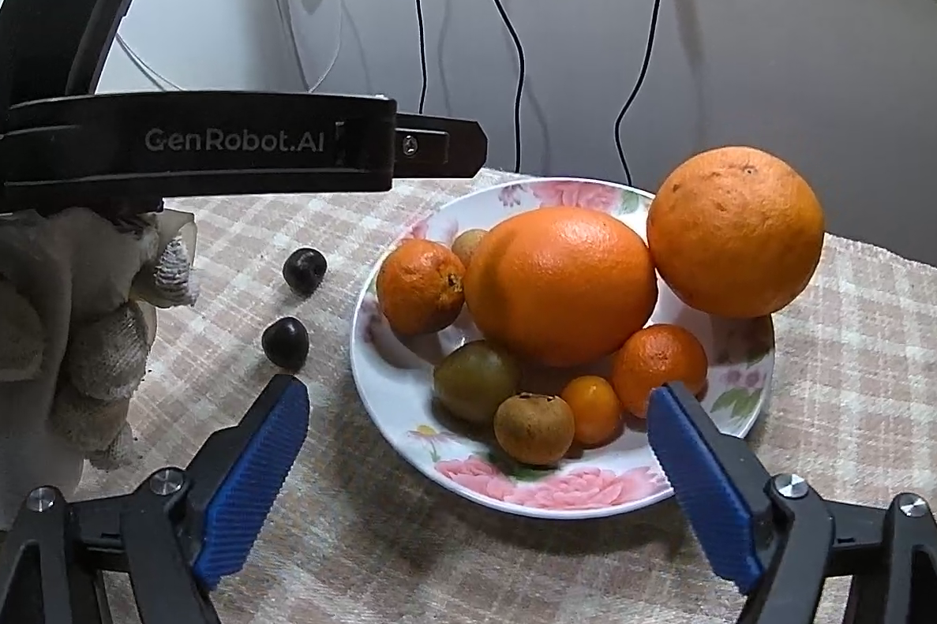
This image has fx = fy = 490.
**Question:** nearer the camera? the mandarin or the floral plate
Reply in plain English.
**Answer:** Of the mandarin and the floral plate, nearest the camera position is the floral plate.

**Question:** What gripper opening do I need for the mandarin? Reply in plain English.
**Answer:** Measured across, the mandarin comes to 3.6 cm.

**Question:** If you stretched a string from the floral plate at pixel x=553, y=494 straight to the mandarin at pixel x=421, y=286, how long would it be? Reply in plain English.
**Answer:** Taking depth into account, the floral plate and the mandarin are 9.1 cm apart.

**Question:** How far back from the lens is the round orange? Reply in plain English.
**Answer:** The z-distance from the camera to the round orange is 14.6 cm.

